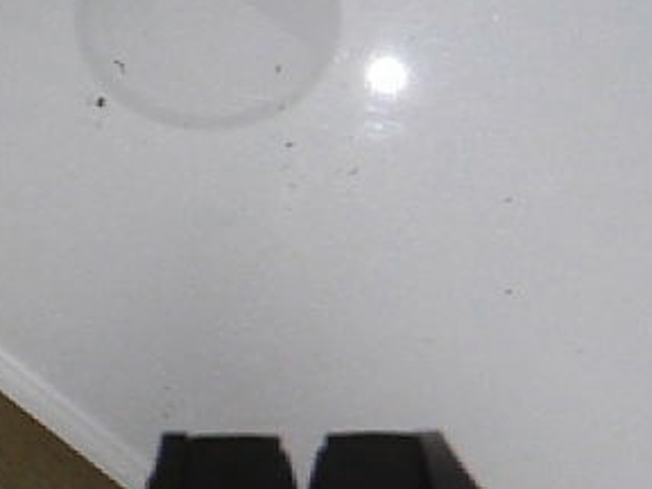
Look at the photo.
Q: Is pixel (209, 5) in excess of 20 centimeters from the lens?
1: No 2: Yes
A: 2: Yes
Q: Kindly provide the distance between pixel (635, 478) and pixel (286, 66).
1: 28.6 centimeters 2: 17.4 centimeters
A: 2: 17.4 centimeters
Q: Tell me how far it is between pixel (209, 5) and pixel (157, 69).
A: 3.2 centimeters
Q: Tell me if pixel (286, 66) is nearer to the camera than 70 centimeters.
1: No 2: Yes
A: 2: Yes
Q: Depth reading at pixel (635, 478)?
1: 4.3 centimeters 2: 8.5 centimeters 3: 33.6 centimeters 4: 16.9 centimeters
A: 3: 33.6 centimeters
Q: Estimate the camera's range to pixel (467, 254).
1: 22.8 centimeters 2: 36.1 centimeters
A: 2: 36.1 centimeters
